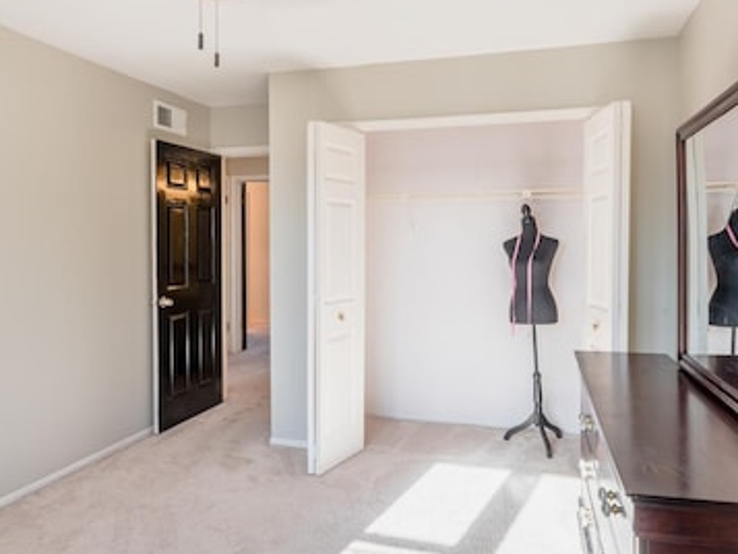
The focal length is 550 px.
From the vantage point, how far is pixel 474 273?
409cm

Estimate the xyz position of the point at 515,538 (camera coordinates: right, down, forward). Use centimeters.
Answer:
(68, 120, 258)

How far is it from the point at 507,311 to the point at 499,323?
0.37ft

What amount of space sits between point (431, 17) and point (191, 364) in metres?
3.09

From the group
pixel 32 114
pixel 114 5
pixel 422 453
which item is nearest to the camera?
pixel 114 5

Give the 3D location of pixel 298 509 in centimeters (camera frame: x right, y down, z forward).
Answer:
(-36, 119, 287)

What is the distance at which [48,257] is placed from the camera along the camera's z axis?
3144mm

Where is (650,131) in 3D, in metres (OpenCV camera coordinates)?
(1.53, -0.80, 2.92)

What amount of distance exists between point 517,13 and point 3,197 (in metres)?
2.77

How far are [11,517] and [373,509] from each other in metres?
1.80

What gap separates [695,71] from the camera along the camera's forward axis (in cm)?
253

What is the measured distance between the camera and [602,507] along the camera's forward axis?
1.60 m

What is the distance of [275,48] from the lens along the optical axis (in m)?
3.11

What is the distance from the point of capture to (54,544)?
2562 millimetres

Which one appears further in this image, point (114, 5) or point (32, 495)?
point (32, 495)

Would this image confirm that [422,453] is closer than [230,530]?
No

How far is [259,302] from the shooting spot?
8.25m

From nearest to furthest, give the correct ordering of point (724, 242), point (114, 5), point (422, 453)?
point (724, 242) < point (114, 5) < point (422, 453)

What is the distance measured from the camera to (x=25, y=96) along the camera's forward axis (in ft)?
9.69

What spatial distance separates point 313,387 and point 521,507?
1.30m

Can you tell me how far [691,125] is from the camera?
1917 mm

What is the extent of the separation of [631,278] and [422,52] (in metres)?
1.74
